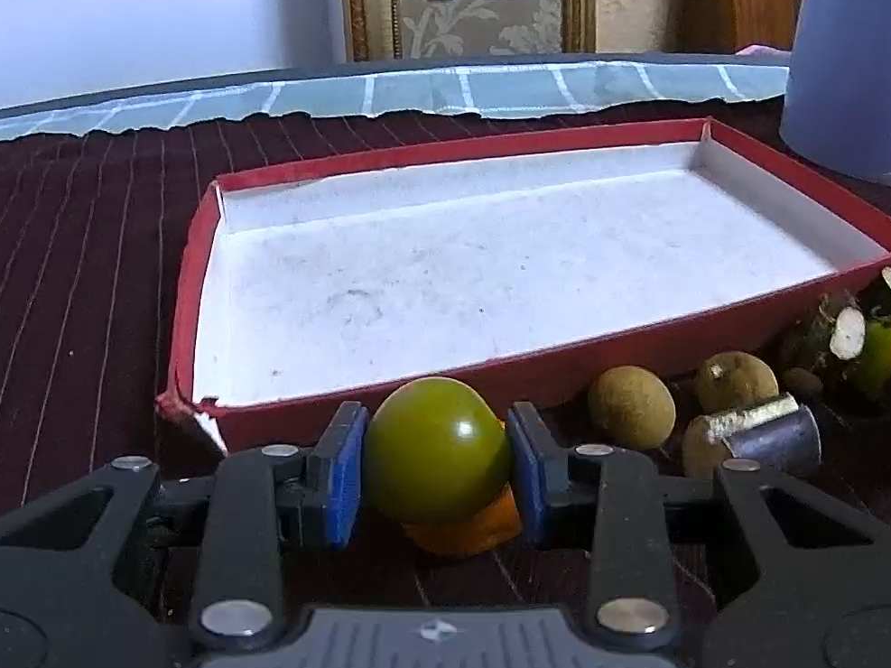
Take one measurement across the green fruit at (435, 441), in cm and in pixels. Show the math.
True size ~ 3.1 cm
Edges: (432, 376), (440, 524)
Size in the image = sqrt((440 - 432)**2 + (524 - 376)**2) = 148 px
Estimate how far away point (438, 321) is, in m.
0.280
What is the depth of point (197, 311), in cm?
24.9
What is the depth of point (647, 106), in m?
0.507
